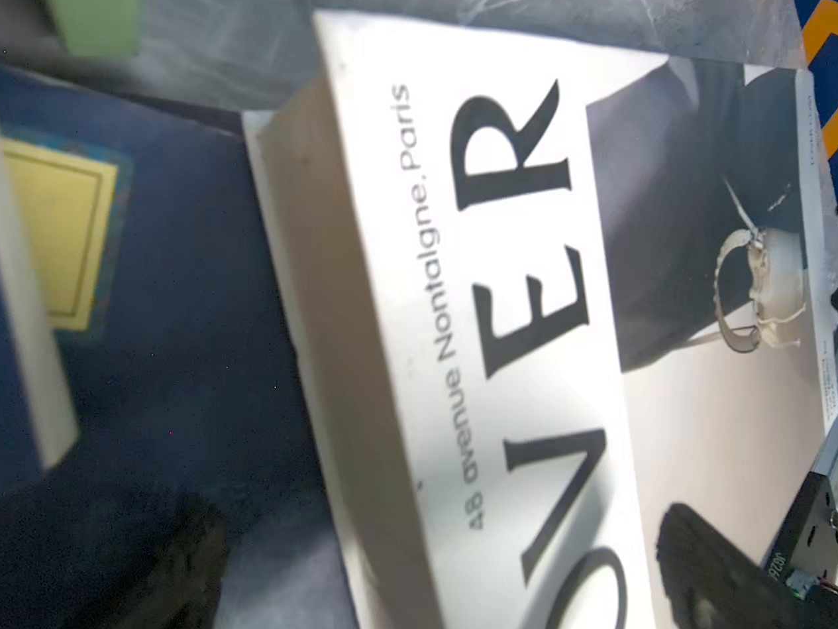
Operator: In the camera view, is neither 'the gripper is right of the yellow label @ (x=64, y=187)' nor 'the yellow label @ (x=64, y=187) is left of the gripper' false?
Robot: yes
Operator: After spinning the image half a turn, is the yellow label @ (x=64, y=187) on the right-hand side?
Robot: yes
